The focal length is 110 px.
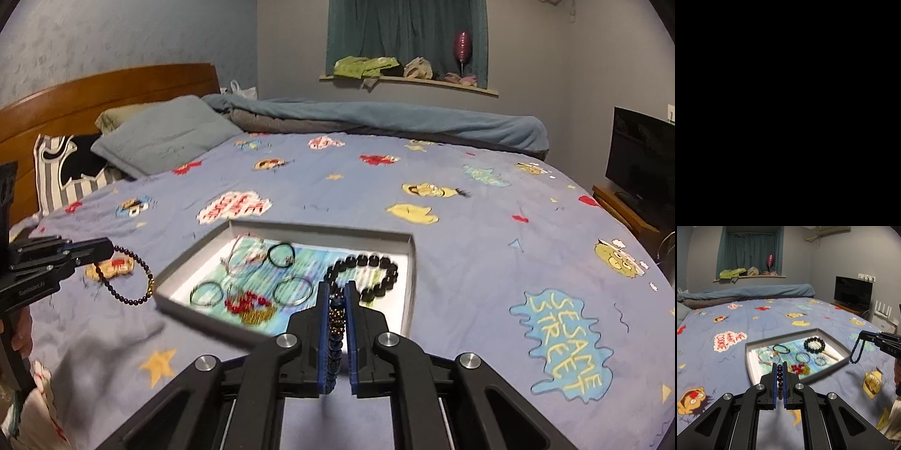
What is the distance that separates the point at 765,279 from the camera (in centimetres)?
206.3

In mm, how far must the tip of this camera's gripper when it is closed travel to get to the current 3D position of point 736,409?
79

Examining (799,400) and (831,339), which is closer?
(799,400)

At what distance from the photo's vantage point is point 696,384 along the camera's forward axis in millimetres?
185

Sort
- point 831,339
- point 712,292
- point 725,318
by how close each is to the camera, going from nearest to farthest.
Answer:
point 831,339
point 725,318
point 712,292

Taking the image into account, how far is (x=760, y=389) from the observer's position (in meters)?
0.07

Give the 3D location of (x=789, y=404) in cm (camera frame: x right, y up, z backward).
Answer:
(0.1, -4.6, -6.3)

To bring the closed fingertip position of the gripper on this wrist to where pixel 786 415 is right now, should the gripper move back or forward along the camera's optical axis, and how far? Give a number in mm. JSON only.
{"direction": "forward", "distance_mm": 38}

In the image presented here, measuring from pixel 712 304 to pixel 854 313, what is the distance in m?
1.78

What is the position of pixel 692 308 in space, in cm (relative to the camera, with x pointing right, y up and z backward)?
(-102.5, 33.3, -74.4)

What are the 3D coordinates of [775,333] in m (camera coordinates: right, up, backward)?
(-0.058, 0.020, -0.453)

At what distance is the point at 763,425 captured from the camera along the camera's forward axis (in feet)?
0.47

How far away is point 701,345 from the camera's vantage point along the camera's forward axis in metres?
0.32

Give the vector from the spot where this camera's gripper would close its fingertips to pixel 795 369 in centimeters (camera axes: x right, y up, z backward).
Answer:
(3.0, -4.8, -14.7)

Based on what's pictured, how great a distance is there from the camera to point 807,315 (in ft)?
2.24

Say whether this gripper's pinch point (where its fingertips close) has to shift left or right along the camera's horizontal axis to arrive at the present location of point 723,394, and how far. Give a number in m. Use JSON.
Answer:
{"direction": "left", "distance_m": 0.140}

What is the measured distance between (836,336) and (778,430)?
42.3cm

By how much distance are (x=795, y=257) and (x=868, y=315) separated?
205.0 centimetres

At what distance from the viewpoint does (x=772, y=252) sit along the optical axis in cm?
211.8

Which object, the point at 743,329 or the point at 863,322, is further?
the point at 863,322

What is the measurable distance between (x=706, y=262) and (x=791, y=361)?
2483mm

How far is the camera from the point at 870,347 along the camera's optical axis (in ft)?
1.28

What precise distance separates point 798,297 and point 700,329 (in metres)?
1.14

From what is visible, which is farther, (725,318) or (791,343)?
(725,318)

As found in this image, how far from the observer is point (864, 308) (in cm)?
122.4

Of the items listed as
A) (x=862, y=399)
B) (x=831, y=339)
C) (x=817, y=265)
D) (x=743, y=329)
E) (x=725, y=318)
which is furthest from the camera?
(x=817, y=265)

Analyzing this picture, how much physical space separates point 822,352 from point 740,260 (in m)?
2.90
